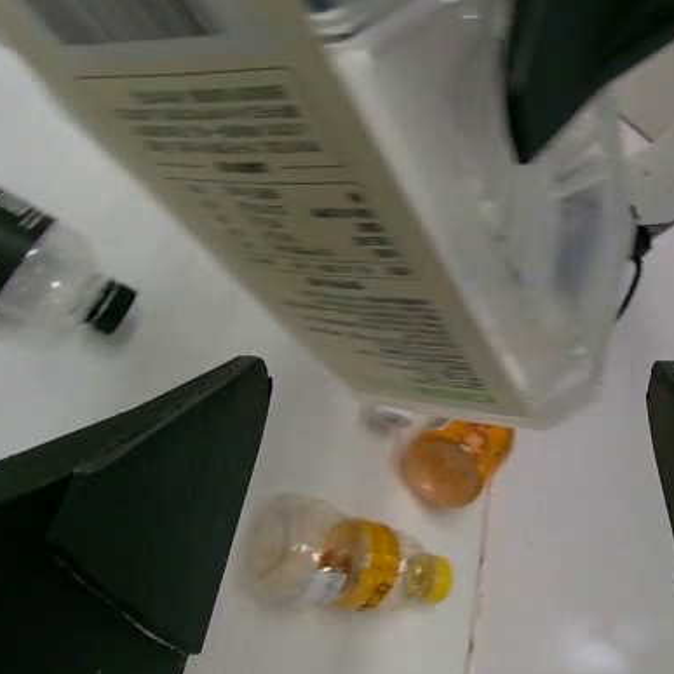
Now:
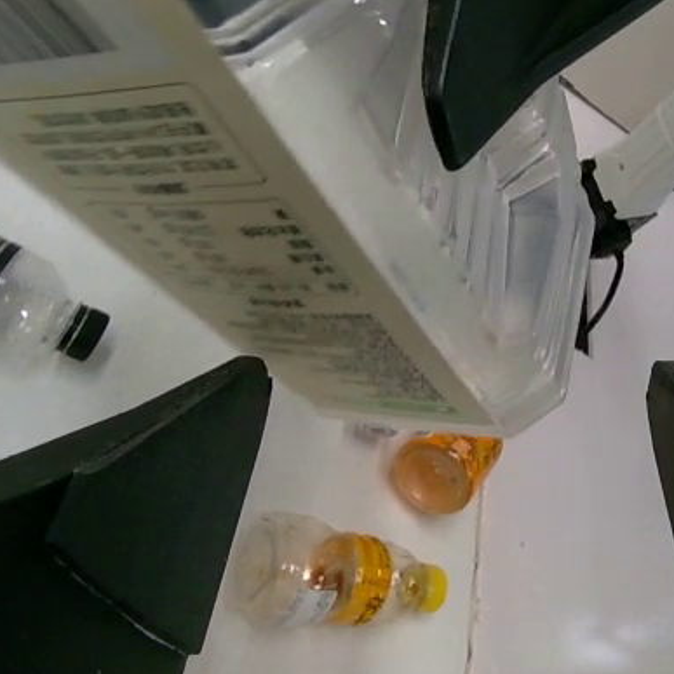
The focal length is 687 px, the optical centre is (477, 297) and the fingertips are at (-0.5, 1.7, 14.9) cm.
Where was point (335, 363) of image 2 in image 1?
[381, 346]
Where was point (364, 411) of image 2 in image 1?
[400, 396]
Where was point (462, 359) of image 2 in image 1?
[507, 350]
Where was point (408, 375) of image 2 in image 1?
[452, 362]
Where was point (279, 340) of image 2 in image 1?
[329, 321]
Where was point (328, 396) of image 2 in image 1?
[367, 379]
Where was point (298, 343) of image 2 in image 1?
[348, 325]
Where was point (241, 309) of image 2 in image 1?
[298, 288]
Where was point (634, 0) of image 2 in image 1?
out of view
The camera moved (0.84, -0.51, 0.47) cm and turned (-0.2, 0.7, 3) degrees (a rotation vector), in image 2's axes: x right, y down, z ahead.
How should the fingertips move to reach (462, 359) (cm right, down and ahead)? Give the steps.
Match in image 1: (507, 350)
Lens distortion: small
Corrected for the turn = (507, 350) rotated by (0.2, -0.7, -3) degrees = (501, 346)
Shift in x = 501 - 462 = 39 px
Pixels from centre = 501 - 477 = 24 px
Depth = (focal length * move right - pixels from centre * move ahead) / shift = (687 * 0.84 - 24 * 0.47) / 39 = (577.08 - 11.28) / 39 = 565.8 / 39 = 14.5 cm
Right of the camera = (x - centre x) * depth / focal length = (462 - 477) * 14.5 / 687 = -0.3 cm
Down from the camera = (y - centre y) * depth / focal length = (359 - 297) * 14.5 / 687 = 1.3 cm
Offset = (right, down, depth) - fingertips = (-0.3, 1.3, 14.5) - (-0.5, 1.7, 14.9) = (0.2, -0.4, -0.4) cm
Is that point where the fingertips would close? yes
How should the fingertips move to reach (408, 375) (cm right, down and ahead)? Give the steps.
Match in image 1: (452, 362)
Lens distortion: small
Corrected for the turn = (452, 362) rotated by (0.2, -0.7, -3) degrees = (447, 361)
Shift in x = 447 - 408 = 39 px
Pixels from centre = 447 - 477 = -30 px
Depth = (focal length * move right - pixels from centre * move ahead) / shift = (687 * 0.84 - (-30) * 0.47) / 39 = (577.08 - (-14.1)) / 39 = 591.18 / 39 = 15.2 cm
Right of the camera = (x - centre x) * depth / focal length = (408 - 477) * 15.2 / 687 = -1.5 cm
Down from the camera = (y - centre y) * depth / focal length = (375 - 297) * 15.2 / 687 = 1.7 cm
Offset = (right, down, depth) - fingertips = (-1.5, 1.7, 15.2) - (-0.5, 1.7, 14.9) = (-1.0, 0.0, 0.3) cm
Is that point where the fingertips would close? yes
